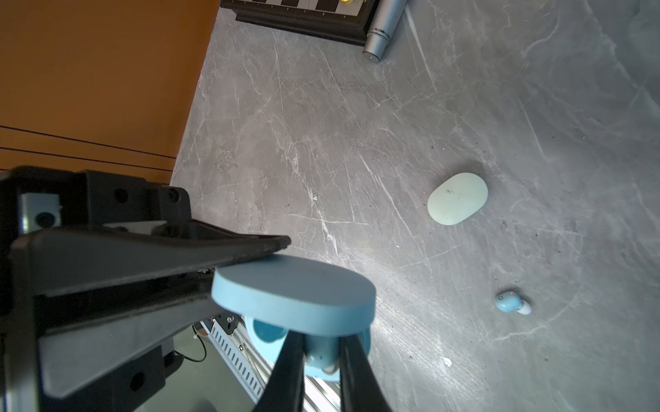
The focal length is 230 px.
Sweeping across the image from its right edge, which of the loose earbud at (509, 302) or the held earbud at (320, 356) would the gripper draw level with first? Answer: the loose earbud
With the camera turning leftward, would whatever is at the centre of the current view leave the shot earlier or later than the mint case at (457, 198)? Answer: later
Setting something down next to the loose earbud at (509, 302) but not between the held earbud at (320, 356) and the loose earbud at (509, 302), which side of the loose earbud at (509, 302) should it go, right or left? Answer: right
